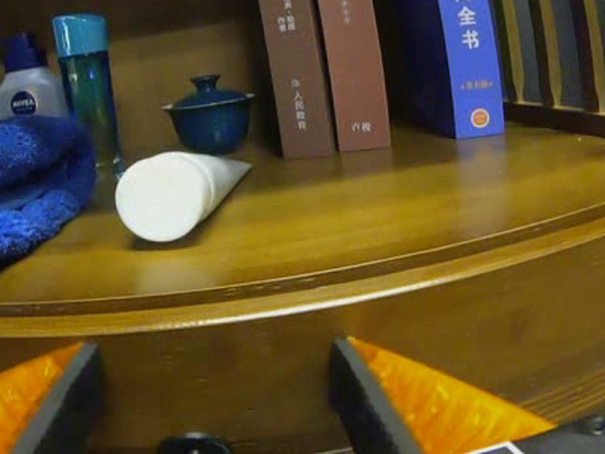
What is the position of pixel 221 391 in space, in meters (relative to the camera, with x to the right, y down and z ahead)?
(-0.023, 0.060, 0.146)

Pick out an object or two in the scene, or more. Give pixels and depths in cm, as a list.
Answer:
- white tube (174, 190): 18.7 cm
- countertop (450, 202): 20.5 cm

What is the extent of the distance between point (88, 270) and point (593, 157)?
25.5 centimetres

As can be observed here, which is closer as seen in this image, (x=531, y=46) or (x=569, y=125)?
(x=569, y=125)

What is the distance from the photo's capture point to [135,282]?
16.1 centimetres

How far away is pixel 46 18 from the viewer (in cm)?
40.6

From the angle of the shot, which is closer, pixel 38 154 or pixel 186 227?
pixel 186 227

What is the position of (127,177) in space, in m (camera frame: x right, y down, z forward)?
(-0.068, -0.022, 0.184)

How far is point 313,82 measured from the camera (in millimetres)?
312

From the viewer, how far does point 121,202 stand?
0.608 feet

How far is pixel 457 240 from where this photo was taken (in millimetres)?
166

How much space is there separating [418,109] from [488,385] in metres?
0.29

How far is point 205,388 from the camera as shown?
14.5 cm

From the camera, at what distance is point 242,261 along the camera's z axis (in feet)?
0.57

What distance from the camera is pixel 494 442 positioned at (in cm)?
8.9

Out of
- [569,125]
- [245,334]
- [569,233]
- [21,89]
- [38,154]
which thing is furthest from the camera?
[21,89]

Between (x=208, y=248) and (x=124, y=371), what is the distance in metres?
0.07

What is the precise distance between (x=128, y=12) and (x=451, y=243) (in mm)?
418
